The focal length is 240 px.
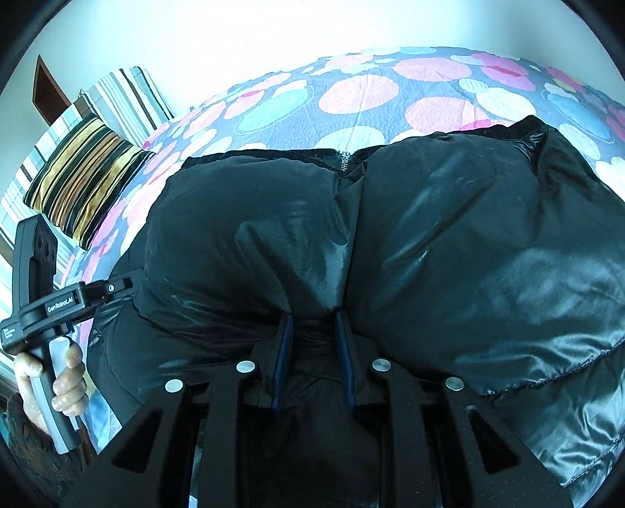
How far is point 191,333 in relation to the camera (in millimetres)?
117

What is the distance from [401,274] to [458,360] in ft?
0.165

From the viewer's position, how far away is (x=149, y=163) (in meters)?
0.585

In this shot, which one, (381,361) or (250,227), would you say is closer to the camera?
(381,361)

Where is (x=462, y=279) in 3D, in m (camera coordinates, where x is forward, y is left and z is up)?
(0.098, -0.069, -0.009)

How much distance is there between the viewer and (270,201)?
0.130 meters

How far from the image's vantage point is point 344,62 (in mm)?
423

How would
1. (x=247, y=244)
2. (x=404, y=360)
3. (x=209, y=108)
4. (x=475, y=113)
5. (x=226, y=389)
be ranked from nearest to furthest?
(x=226, y=389), (x=404, y=360), (x=247, y=244), (x=475, y=113), (x=209, y=108)

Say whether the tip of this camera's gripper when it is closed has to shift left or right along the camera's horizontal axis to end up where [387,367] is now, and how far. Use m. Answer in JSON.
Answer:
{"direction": "right", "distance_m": 0.023}

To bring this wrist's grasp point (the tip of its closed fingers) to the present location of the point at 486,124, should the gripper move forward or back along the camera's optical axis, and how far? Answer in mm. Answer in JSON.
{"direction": "forward", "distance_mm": 68}

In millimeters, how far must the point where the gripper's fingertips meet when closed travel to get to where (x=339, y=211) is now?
66

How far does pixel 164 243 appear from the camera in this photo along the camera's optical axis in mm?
129

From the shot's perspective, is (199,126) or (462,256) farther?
(199,126)

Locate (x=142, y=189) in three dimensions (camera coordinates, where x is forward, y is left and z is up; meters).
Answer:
(0.447, 0.419, 0.172)

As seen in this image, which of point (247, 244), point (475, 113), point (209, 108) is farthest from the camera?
point (209, 108)

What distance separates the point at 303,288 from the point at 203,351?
64 millimetres

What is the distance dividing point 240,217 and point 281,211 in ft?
0.076

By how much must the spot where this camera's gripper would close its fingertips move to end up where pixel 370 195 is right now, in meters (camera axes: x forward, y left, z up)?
(0.002, -0.030, 0.074)

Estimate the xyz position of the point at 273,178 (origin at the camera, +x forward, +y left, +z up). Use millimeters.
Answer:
(139, 26, 51)

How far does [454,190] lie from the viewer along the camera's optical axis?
0.377ft

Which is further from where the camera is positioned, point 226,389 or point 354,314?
point 354,314

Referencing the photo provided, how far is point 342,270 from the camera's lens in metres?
0.123

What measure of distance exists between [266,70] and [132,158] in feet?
1.810

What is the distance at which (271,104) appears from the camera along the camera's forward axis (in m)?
0.400

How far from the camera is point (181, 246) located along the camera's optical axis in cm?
12.5

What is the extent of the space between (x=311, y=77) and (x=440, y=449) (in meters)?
0.590

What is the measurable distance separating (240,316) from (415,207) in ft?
0.362
